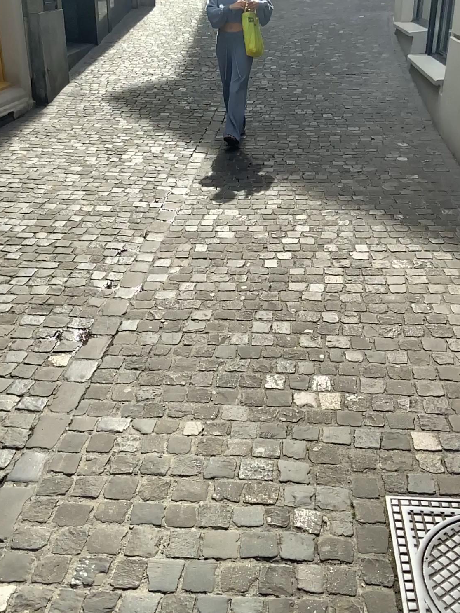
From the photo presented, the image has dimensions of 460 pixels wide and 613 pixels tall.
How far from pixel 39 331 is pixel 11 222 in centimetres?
148

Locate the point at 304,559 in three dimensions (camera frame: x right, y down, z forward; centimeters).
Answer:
(21, 70, 186)

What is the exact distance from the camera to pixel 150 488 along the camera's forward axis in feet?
6.95

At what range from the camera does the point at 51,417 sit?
8.07ft

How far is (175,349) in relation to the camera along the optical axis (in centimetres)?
287

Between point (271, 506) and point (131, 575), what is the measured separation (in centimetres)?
45

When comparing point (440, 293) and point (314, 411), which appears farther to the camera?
point (440, 293)

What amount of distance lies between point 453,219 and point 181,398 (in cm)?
245

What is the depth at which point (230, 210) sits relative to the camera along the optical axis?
14.4 ft

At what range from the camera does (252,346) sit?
2883 mm

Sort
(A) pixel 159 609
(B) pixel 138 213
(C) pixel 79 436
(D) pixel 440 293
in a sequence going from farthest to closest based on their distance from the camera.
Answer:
(B) pixel 138 213
(D) pixel 440 293
(C) pixel 79 436
(A) pixel 159 609

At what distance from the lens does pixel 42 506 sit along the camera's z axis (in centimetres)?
207

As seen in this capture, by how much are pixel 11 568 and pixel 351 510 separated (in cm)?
98

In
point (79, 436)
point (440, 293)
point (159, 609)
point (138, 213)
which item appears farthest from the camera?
point (138, 213)

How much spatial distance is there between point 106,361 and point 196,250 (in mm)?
1207

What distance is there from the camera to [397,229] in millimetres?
4022

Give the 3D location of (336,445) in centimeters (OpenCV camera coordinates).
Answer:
(36, 47, 228)

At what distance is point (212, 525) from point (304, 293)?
1569 millimetres

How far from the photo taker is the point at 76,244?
12.8 feet

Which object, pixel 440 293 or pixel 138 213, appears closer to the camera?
pixel 440 293

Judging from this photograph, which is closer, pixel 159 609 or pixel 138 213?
pixel 159 609

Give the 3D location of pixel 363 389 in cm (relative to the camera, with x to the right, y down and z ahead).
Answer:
(52, 32, 257)

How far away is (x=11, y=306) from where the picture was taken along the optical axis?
3220 millimetres
